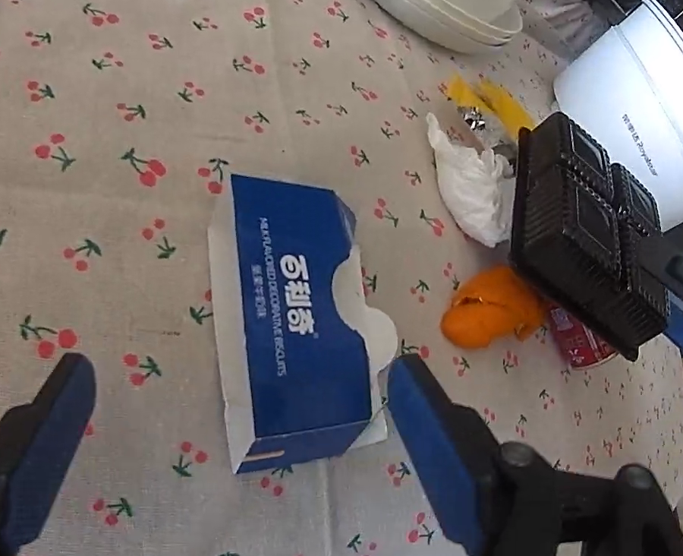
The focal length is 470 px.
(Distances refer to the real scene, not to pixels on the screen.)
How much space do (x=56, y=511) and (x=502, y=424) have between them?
0.209m

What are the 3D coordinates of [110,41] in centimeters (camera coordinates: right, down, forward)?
(-10.0, -10.6, 17.0)

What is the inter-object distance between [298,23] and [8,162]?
18.9 centimetres

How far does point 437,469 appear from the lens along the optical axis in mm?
91

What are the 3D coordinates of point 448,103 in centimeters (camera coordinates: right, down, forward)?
(8.1, -12.1, 31.2)

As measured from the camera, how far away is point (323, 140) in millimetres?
220

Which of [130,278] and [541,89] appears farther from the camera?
[541,89]

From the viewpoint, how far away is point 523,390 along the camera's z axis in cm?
25.3

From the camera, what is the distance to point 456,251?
25.4 cm

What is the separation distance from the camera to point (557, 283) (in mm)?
208

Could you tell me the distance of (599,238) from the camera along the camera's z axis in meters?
0.196

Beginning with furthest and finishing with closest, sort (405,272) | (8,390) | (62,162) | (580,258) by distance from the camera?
1. (405,272)
2. (580,258)
3. (62,162)
4. (8,390)

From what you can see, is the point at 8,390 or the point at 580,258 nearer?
the point at 8,390

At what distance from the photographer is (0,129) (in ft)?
0.427

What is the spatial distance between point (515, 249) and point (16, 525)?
0.698 feet

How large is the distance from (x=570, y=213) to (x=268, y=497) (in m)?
0.171

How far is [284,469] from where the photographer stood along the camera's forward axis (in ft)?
0.515

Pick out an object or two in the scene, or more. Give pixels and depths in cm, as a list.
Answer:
- blue biscuit box (299, 311): 14.6 cm
- red wrapper (583, 345): 24.7 cm
- yellow wrapper (489, 98): 30.4 cm
- cherry-print tablecloth (33, 219): 13.1 cm
- crumpled white tissue (473, 189): 24.5 cm
